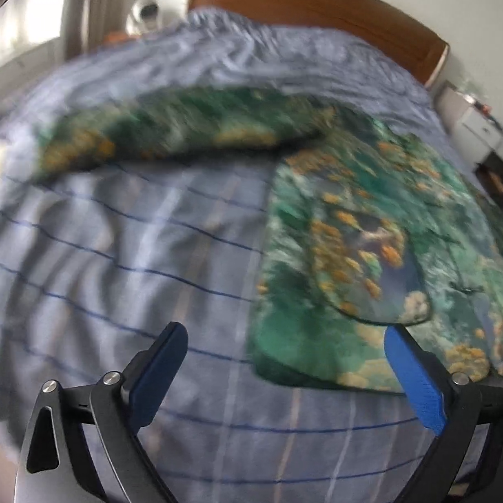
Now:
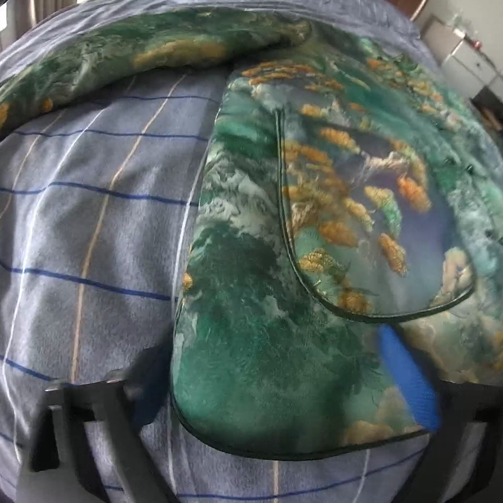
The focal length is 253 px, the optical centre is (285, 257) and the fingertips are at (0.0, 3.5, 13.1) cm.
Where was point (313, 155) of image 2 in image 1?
[329, 230]
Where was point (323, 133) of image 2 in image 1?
[337, 215]
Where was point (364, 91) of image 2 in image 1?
[370, 178]
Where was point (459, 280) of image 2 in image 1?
[418, 310]
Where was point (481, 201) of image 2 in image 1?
[451, 261]
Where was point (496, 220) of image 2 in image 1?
[463, 275]
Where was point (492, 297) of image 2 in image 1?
[446, 326]
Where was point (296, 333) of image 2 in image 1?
[316, 317]
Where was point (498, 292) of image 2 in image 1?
[452, 323]
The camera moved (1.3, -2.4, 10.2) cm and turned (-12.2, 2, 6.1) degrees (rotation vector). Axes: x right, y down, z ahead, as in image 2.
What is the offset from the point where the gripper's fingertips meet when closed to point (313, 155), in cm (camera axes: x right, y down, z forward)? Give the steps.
In image 1: (329, 230)
Lens distortion: too large to triangulate
Estimated depth ≈ 14.4 cm
Right of the camera ≈ 1.7 cm
Down from the camera ≈ -6.2 cm
From the fingertips = (right, down, depth) - fingertips = (1.7, -6.2, 14.4) - (0.0, 3.5, 13.1) = (1.7, -9.7, 1.3) cm
Between the fingers? no
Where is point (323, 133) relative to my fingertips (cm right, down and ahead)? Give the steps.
In image 1: (337, 215)
Lens distortion: too large to triangulate
Estimated depth ≈ 15.9 cm
Right of the camera ≈ 2.7 cm
Down from the camera ≈ -8.6 cm
From the fingertips = (right, down, depth) - fingertips = (2.7, -8.6, 15.9) - (0.0, 3.5, 13.1) = (2.7, -12.1, 2.8) cm
Between the fingers? no
